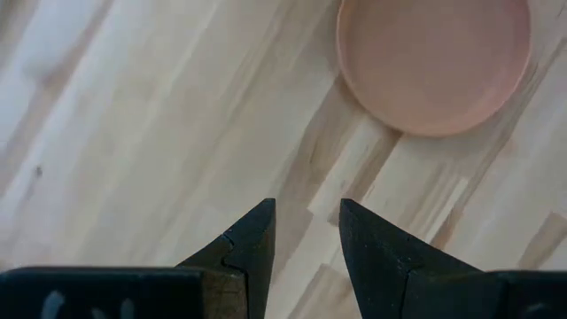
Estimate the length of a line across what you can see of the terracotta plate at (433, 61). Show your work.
Physical size ≈ 19.3 cm
Edges: (340, 68), (525, 68)
Apparent size = 525 - 340 = 185 px
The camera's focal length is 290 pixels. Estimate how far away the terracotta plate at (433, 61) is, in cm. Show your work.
Depth = focal length · physical size / apparent size = 290 · 19.3 / 185 = 30.3 cm
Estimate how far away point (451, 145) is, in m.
0.296
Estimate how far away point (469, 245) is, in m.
0.305
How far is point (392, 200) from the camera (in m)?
0.298
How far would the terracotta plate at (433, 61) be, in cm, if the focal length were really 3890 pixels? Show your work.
Depth = focal length · physical size / apparent size = 3890 · 19.3 / 185 = 405.8 cm
